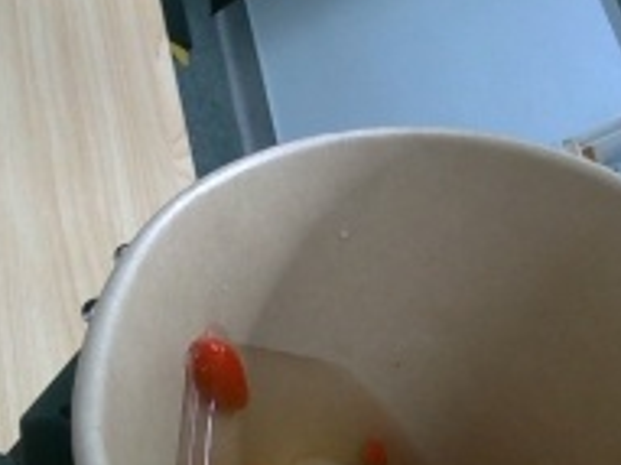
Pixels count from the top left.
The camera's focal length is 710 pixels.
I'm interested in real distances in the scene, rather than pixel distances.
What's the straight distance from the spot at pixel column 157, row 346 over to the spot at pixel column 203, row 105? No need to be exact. Looks like 169 centimeters.
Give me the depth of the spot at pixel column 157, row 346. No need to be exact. Depth: 8 centimeters.
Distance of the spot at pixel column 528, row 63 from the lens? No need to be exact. Close to 148 centimeters.
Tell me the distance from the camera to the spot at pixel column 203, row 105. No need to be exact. Looks like 173 centimeters.
